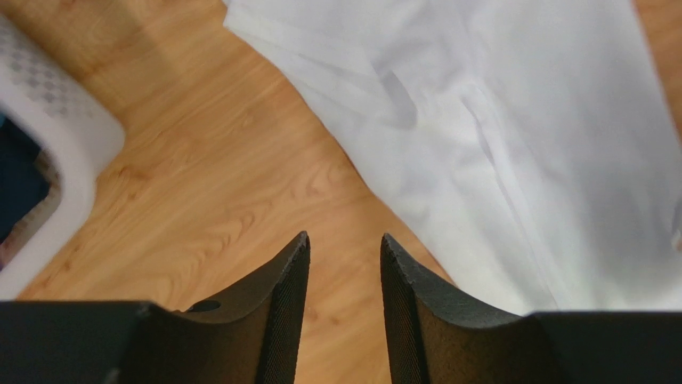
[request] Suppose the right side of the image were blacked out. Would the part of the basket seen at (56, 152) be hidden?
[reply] no
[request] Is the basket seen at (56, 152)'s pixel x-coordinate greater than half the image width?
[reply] no
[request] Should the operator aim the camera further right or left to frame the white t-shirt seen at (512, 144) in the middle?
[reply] right
